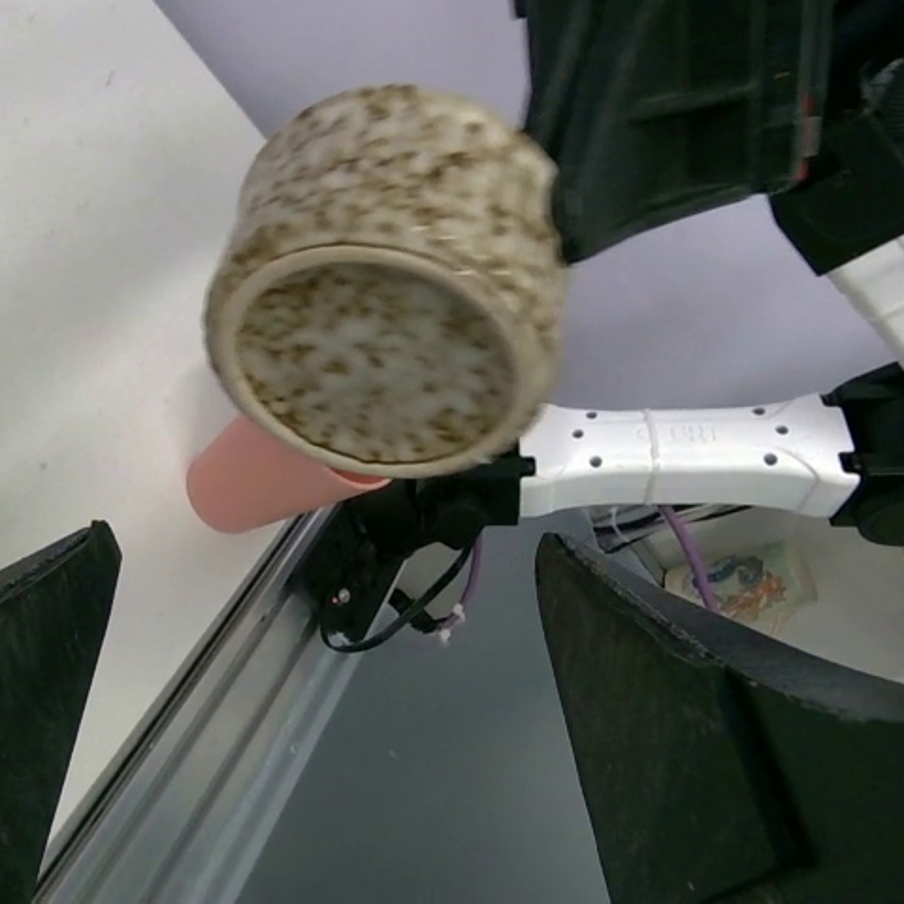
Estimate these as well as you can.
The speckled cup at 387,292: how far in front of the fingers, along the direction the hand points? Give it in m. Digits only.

0.016

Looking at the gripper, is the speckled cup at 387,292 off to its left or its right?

right

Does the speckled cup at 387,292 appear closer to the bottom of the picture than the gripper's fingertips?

no

